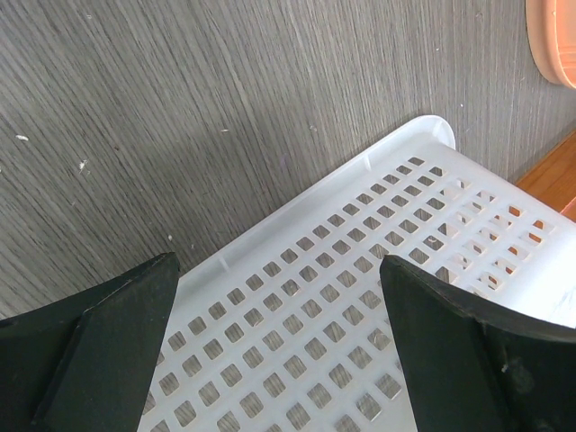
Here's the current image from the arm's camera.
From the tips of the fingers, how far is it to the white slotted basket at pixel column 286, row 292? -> 0.017 m.
